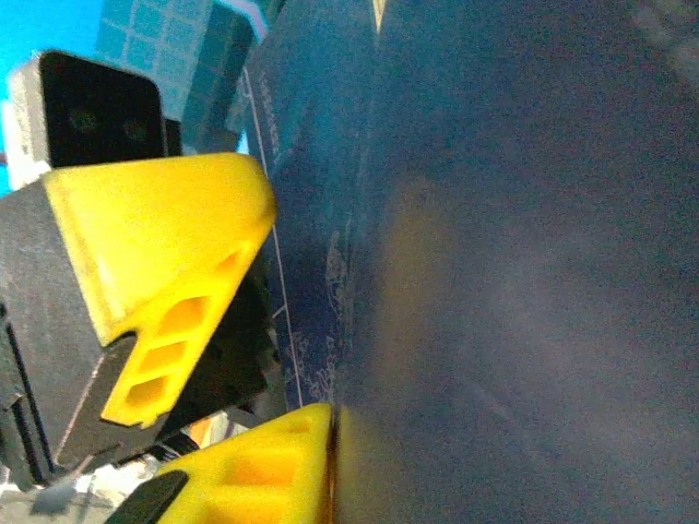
### Where along the depth axis is the spot at pixel (261, 227), counting from the camera? Measure in inches. Just the number.
3.1

### At what distance from the camera does the spot at pixel (164, 373) appear? Measure in inches. Just the number.
3.5

### i need the depth for the spot at pixel (79, 249)
Measure in inches. Just the number.
2.8

